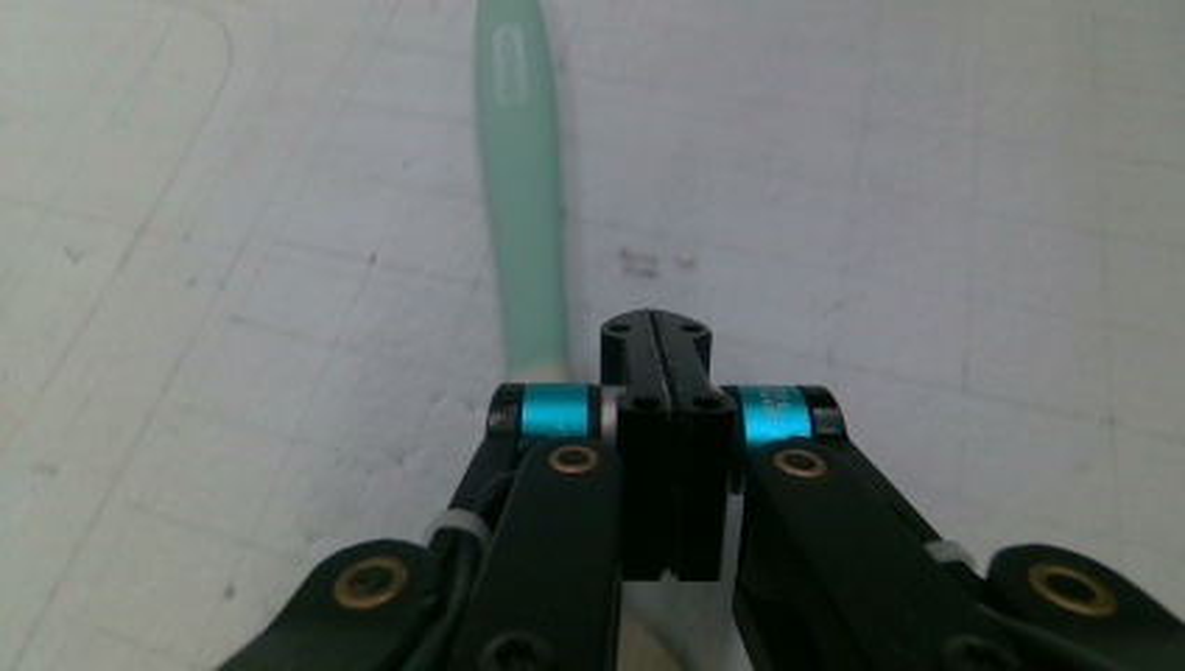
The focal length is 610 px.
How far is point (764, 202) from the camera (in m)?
0.128
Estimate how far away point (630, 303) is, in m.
0.122
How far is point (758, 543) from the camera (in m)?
0.065
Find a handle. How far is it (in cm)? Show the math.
Position in the image: (521, 180)
Edges: (484, 191), (562, 185)
Size in the image = √((562 - 484)² + (191 - 185)²) = 78 px
Actual size ≈ 1.7 cm
Depth = focal length · actual size / size in the image = 610 · 1.7 / 78 = 13.3 cm
